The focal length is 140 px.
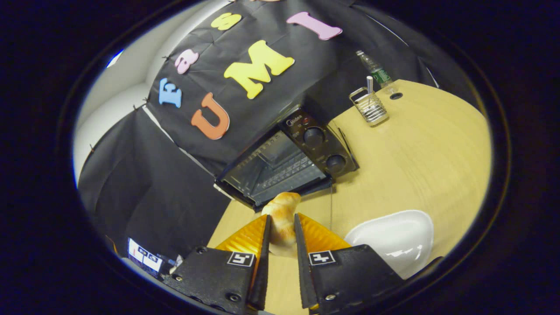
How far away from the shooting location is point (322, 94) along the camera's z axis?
623 millimetres

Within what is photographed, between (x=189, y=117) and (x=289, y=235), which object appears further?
(x=189, y=117)

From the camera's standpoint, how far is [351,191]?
0.27 metres

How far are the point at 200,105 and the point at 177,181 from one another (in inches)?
26.24

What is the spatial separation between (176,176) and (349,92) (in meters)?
1.30

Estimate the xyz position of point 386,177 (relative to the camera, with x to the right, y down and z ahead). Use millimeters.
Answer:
(208, 38, 220)

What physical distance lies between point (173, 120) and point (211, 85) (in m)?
0.55

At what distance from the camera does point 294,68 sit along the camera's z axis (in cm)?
57.0

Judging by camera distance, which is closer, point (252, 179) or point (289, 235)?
point (289, 235)

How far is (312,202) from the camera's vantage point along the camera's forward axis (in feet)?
1.07

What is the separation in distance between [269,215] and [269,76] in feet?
2.46

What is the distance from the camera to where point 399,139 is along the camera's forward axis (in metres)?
0.25

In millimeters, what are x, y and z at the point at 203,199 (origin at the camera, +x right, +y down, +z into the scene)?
(-621, 350, 962)

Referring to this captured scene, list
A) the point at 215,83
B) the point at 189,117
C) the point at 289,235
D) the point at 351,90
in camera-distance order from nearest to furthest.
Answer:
the point at 289,235 < the point at 351,90 < the point at 215,83 < the point at 189,117

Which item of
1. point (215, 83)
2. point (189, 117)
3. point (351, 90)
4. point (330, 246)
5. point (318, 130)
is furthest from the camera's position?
point (189, 117)

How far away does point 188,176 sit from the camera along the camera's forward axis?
36.16 inches

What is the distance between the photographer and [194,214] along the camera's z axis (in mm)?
961

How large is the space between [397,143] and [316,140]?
0.21 m

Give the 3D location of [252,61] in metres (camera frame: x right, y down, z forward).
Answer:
(-0.157, -0.617, 0.582)

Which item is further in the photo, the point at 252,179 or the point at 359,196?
the point at 252,179

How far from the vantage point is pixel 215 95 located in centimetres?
73.5

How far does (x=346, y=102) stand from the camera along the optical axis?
609mm

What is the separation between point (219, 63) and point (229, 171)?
2.609 feet
